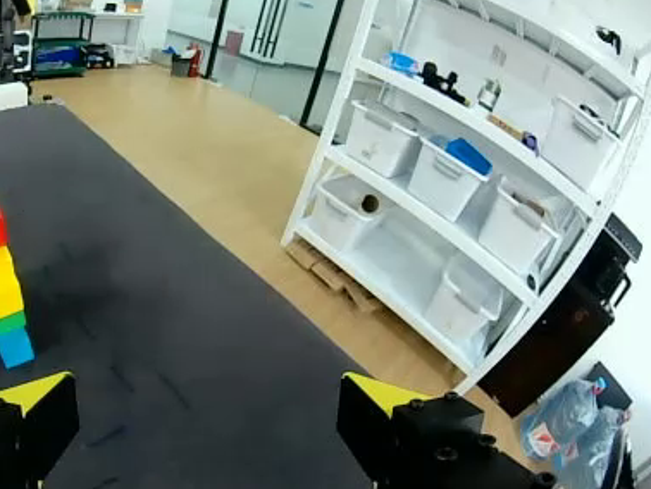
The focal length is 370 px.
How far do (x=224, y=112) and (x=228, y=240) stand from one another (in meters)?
1.896

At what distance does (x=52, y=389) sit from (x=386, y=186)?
4.662ft

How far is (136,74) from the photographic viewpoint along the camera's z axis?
10.802 ft

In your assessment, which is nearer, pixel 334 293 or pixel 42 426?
pixel 42 426

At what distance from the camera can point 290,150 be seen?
2.886 meters

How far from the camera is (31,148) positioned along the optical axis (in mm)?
466

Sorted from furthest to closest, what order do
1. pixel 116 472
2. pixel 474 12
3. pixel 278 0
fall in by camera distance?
pixel 278 0 > pixel 474 12 > pixel 116 472

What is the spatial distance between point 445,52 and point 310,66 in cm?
204.3

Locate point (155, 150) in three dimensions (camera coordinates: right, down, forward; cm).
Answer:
(-106.6, -62.2, 211.2)

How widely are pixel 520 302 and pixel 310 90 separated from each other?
2697mm

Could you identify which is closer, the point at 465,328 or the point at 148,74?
the point at 465,328

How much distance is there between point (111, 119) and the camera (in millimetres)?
2239

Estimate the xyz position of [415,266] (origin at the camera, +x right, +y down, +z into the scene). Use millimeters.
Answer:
(464, 105, 1815)

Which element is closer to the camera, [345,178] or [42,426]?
[42,426]

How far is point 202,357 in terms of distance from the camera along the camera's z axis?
322mm

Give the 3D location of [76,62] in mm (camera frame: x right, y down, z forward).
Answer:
(-2384, -1935, 2736)

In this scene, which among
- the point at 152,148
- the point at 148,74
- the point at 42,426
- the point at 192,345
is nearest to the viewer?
the point at 42,426

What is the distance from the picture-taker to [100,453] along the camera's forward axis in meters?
0.205

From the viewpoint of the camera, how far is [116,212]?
43.0cm

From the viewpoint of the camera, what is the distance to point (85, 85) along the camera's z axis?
2.656 meters

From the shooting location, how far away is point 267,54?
343.6 centimetres

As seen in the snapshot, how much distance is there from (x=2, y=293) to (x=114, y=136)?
2.334m

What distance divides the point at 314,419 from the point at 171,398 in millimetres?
135
